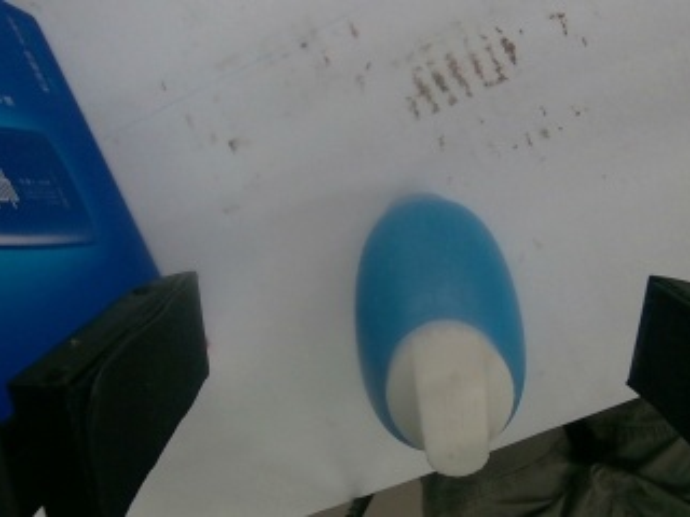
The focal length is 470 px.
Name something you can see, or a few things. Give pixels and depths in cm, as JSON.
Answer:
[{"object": "blue bottle", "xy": [440, 313], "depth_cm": 13.1}, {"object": "white cap", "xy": [447, 403], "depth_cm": 11.0}, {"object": "white sheet", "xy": [613, 162], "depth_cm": 28.0}]

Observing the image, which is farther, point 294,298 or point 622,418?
point 622,418

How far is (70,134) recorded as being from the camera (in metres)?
0.291

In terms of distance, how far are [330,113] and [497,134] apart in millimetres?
104

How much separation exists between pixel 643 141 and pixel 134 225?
1.076ft

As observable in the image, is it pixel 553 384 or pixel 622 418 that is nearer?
pixel 553 384

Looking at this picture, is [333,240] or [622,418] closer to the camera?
[333,240]

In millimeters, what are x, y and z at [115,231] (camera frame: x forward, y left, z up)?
(294, 141, 17)

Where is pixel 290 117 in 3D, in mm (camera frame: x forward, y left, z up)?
(298, 34, 89)

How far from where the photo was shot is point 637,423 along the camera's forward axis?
0.426m

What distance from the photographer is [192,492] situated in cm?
34.6

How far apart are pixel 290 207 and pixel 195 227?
0.066 meters

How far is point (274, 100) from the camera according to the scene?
29.8 cm

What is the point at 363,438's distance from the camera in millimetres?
325

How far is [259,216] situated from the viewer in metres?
0.310

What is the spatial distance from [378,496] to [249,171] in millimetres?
256

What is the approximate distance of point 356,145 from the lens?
29.6 centimetres

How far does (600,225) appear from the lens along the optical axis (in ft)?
0.939
